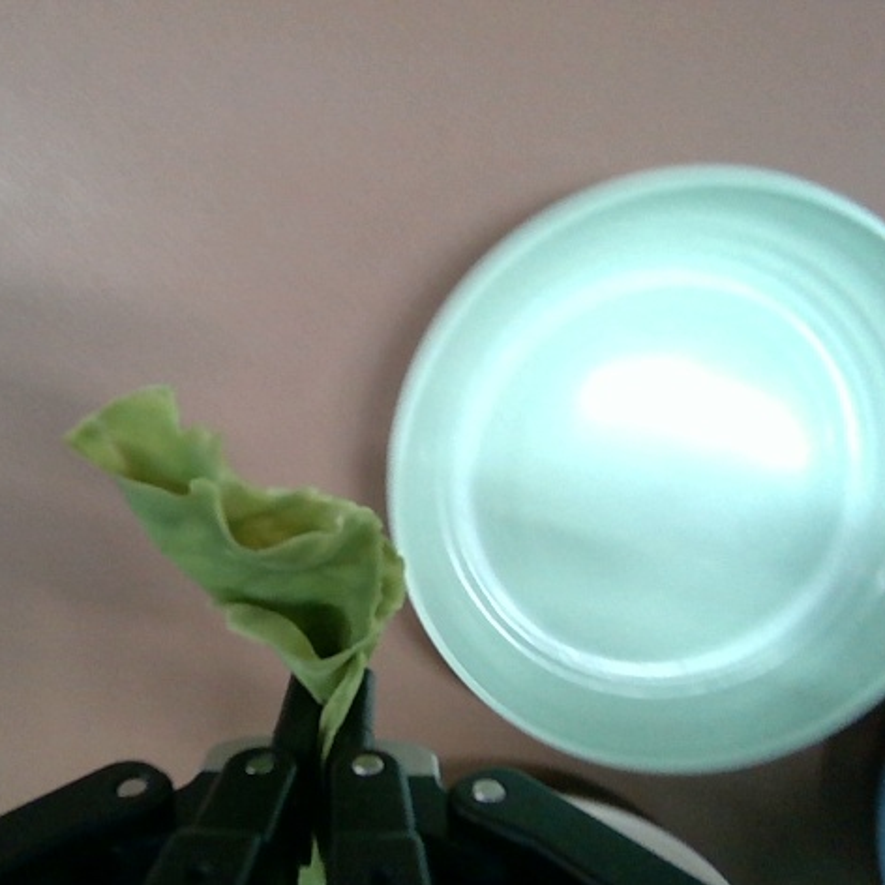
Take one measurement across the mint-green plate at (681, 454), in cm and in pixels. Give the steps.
Actual span ≈ 19.8 cm
Edges: (679, 169), (679, 769)
Span in pixels = 769 − 169 = 600 px
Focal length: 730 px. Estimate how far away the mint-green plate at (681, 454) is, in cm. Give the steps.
Distance from the camera = focal length × actual span / span in pixels = 730 × 19.8 / 600 = 24.1 cm
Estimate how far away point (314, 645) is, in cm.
13.4
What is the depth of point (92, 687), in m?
0.269
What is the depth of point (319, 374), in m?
0.254
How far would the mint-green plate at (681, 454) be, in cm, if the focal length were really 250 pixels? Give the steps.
Distance from the camera = focal length × actual span / span in pixels = 250 × 19.8 / 600 = 8.2 cm
